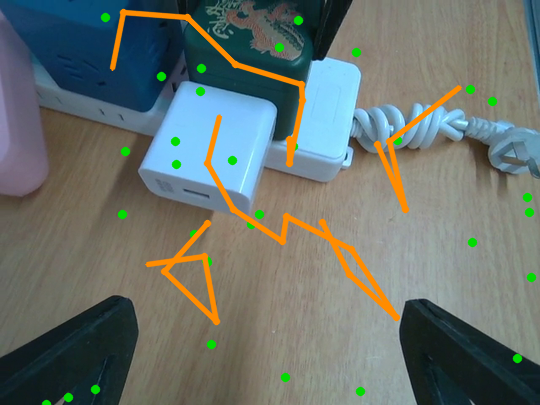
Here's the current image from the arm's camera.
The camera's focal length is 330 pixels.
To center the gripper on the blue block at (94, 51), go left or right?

left

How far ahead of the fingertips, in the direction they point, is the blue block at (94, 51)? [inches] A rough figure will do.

4

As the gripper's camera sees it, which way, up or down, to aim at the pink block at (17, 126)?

up

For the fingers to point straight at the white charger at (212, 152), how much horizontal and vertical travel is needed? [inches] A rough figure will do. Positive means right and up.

(-1, +1)

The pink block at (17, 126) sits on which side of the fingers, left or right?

left

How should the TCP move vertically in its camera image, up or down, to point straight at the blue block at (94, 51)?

up

